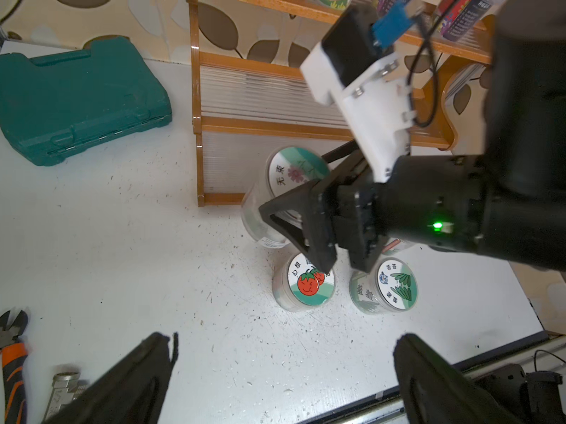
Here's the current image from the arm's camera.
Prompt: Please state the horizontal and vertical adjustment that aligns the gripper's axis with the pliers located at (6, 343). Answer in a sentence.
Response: It's 0.340 meters left and 0.177 meters down in the gripper's frame.

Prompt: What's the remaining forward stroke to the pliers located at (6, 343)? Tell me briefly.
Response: About 0.128 meters, forward only.

